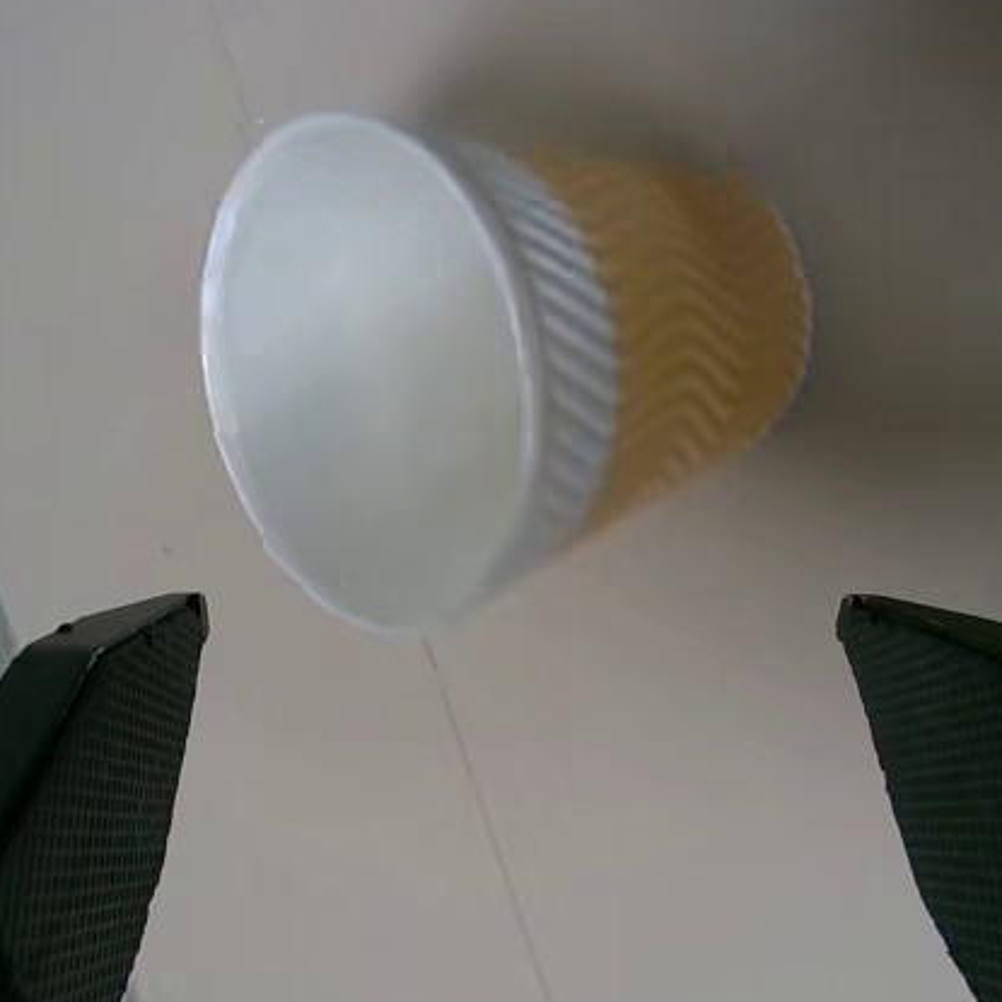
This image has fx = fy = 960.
[INFO] approx. length of the paper cup: 3.8 inches.
